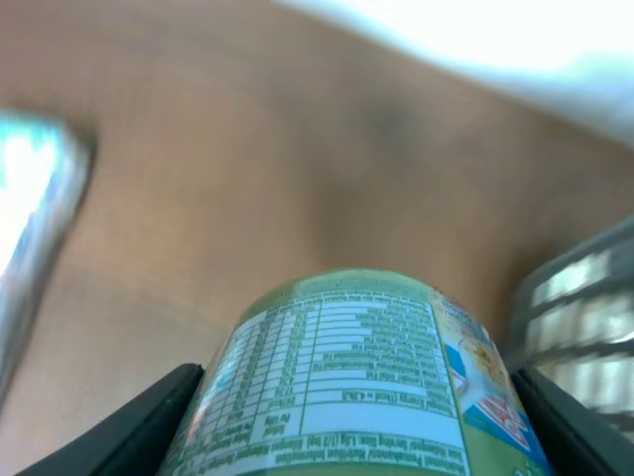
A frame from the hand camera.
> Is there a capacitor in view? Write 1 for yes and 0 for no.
0
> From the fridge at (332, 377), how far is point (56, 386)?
I can't spot any fridge.
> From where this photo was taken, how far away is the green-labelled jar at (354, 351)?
67 millimeters.
